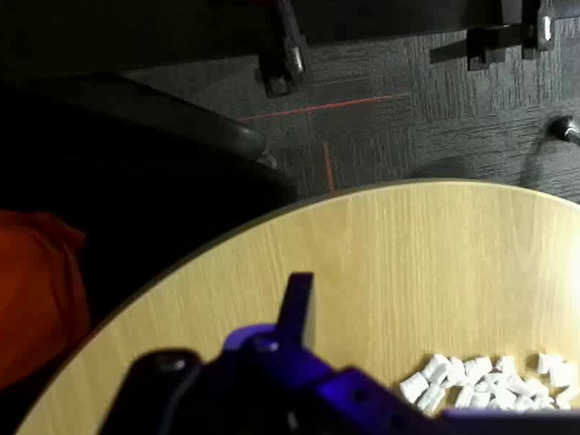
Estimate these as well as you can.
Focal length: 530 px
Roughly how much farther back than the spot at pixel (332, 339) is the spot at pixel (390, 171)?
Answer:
0.84 meters
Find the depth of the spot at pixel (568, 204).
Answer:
0.53 meters
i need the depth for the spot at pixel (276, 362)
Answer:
0.11 meters
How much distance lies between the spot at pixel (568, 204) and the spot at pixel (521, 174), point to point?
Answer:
0.93 meters
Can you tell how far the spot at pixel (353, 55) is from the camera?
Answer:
1.28 meters
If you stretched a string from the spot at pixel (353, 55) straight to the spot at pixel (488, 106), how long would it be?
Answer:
0.38 meters
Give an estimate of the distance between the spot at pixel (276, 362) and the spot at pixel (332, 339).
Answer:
0.42 meters
